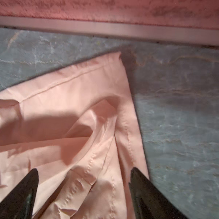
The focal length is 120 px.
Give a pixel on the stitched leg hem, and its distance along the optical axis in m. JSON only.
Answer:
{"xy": [131, 132], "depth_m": 0.182}

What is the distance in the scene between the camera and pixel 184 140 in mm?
183

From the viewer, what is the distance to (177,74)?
0.189 metres

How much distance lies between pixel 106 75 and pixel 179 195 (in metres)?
0.174

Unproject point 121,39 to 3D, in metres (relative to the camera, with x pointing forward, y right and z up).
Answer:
(0.197, 0.017, 0.102)

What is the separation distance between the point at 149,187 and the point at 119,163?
0.096 m

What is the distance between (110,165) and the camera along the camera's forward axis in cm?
16.8

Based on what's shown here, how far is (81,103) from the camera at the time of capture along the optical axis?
186mm

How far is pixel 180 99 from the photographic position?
7.33 inches

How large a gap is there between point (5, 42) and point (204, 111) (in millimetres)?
359

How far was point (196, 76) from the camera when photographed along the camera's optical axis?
18.7 cm

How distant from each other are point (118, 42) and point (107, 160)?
6.46 inches

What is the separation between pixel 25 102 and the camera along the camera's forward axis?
0.194 m

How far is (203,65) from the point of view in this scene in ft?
0.615

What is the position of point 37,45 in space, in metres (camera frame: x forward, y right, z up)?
(0.207, -0.136, 0.113)
